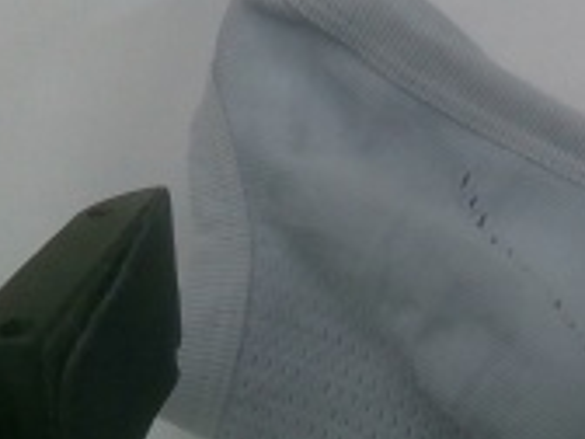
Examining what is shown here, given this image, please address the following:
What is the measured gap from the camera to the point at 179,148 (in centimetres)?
19.8

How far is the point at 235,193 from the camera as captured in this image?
0.485 ft

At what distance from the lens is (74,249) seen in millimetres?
83

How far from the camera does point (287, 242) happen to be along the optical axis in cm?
13.9

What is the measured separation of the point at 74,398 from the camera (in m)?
0.070

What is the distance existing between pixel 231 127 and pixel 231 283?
0.034 m

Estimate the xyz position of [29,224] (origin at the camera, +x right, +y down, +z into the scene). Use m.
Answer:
(-0.063, 0.001, 0.190)

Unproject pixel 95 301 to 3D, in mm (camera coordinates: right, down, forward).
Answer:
(-19, 8, 75)

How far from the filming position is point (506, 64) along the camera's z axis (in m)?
0.212

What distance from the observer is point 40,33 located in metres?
0.207

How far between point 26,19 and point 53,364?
0.165m

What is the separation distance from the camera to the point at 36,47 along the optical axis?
0.206 metres

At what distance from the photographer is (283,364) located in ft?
0.443

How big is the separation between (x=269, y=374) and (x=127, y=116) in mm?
93

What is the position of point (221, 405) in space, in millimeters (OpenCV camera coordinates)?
(-12, 33, 138)
